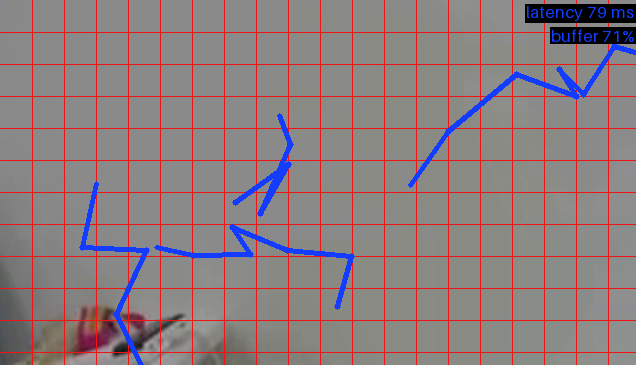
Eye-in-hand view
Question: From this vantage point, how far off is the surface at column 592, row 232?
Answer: 24.5 in

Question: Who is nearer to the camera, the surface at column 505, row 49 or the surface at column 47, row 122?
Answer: the surface at column 505, row 49

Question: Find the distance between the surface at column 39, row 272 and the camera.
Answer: 30.1 in

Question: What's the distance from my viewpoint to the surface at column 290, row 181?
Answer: 27.0 in

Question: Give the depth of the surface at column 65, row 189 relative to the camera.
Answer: 29.4 in

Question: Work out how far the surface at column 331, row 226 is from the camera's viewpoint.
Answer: 26.9 in

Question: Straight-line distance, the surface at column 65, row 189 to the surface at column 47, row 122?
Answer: 2.8 in

